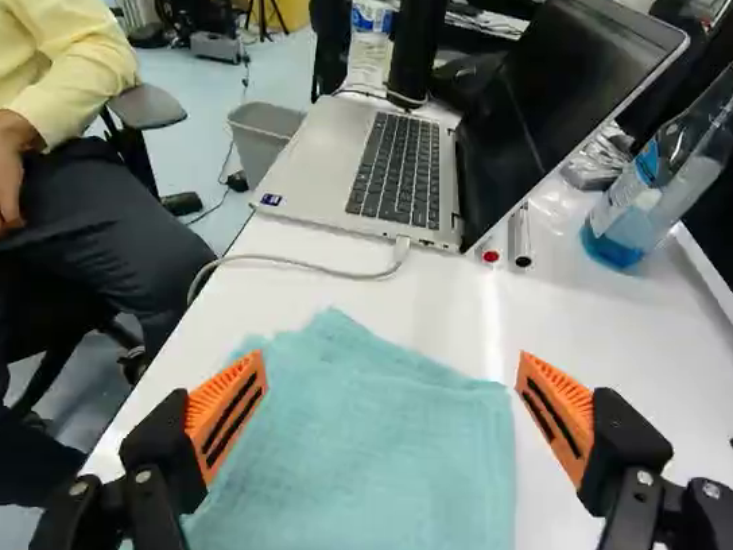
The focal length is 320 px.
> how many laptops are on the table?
there's one laptop on the table.
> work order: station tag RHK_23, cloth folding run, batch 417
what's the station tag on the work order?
RHK_23
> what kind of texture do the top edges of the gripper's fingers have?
ridged, with thin parallel ribs
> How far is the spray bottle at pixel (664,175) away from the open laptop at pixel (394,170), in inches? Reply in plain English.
Roughly 11.1 inches in a straight line.
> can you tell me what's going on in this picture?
a gripper with orange fingers is over a teal cloth on a white table, with an open laptop and bottles further back and someone in a yellow shirt sitting to the left.
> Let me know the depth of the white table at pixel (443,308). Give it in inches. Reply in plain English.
11.3 inches from the camera.
